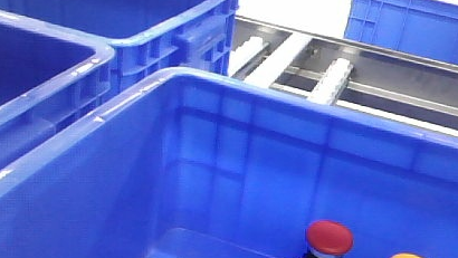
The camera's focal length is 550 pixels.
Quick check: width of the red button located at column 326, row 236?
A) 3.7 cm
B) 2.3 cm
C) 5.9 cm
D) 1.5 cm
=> A) 3.7 cm
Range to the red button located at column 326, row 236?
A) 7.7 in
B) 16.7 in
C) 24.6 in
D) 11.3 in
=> B) 16.7 in
